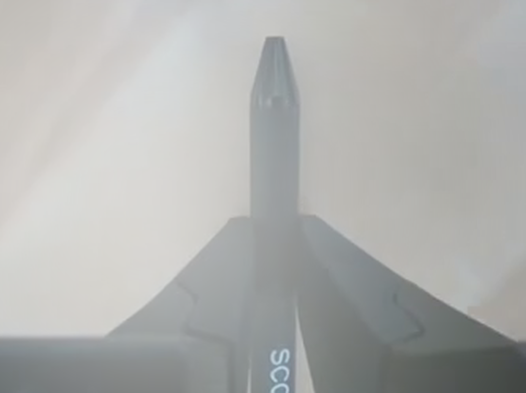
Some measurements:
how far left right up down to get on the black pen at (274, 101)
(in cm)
Jog 0.2 cm to the left and 3.1 cm up.
